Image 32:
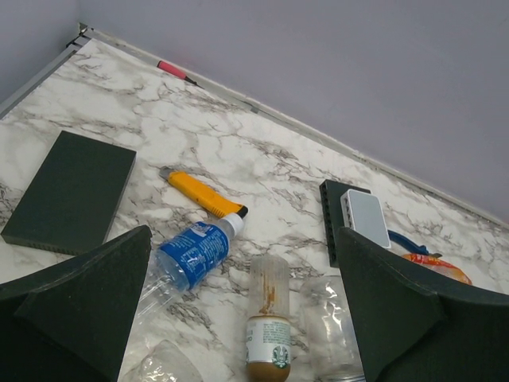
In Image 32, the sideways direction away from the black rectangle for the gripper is right.
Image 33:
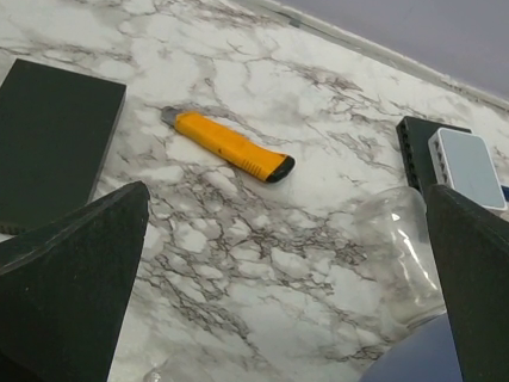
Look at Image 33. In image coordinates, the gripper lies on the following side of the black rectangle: right.
